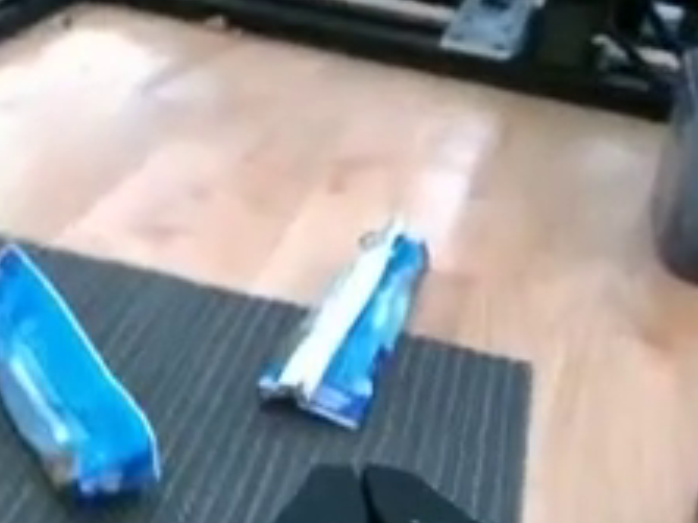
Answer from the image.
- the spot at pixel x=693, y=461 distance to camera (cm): 39.3
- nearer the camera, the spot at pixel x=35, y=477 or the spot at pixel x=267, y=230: spot at pixel x=35, y=477
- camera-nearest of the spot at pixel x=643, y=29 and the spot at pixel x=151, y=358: spot at pixel x=151, y=358
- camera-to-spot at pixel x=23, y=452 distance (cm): 33.5
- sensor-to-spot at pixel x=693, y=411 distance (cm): 42.2
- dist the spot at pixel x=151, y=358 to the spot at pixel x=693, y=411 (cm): 22.0
